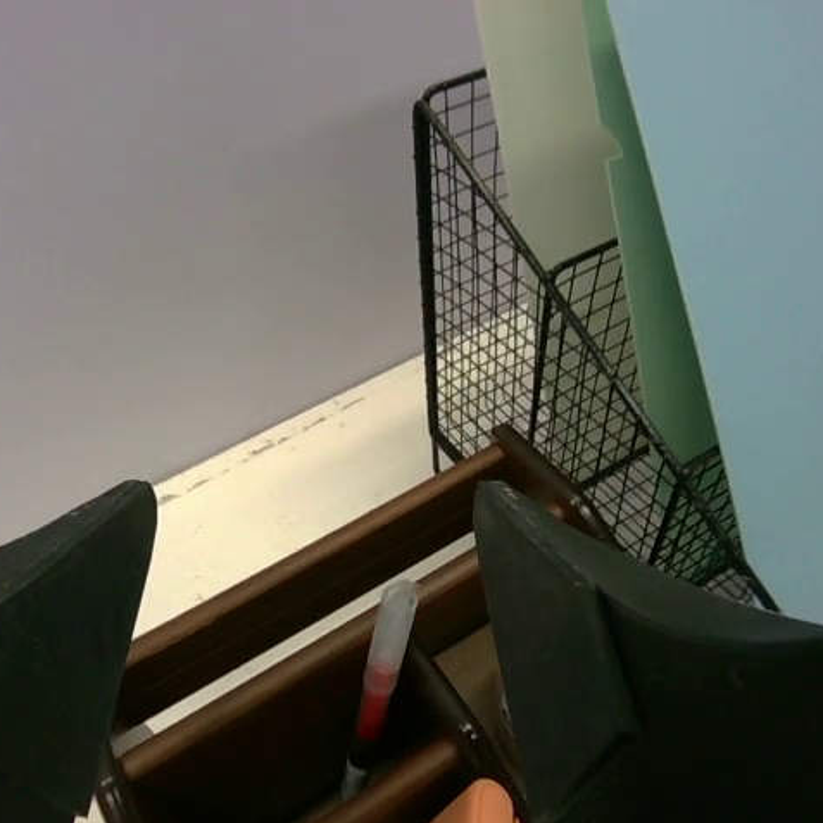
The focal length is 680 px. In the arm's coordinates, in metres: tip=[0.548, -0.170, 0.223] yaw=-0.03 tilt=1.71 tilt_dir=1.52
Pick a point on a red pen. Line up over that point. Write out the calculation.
Red pen: at (380, 691)
Where the gripper would land: (363, 706)
Error right in the picture ≈ 0.006 m
Error up in the picture ≈ 0.000 m
Picture right, in the arm's axes = (cos(yaw), sin(yaw)) = (cos(-0.03), sin(-0.03)) = (1.000, -0.030)
Picture up, in the arm's axes = (-sin(yaw), cos(yaw)) = (0.030, 1.000)
Move = error right * picture right + error up * picture up = 0.006 * (1.000, -0.030) + 0.000 * (0.030, 1.000) = (0.006, 0.000) m
Goal = tip + move = (0.548, -0.170) + (0.006, 0.000) = (0.554, -0.170) m
Distance to move = sqrt(0.006^2 + 0.000^2) = 0.006 m
Lined up to begin with (within 0.02 m)? 0.006 < 0.02, so yes
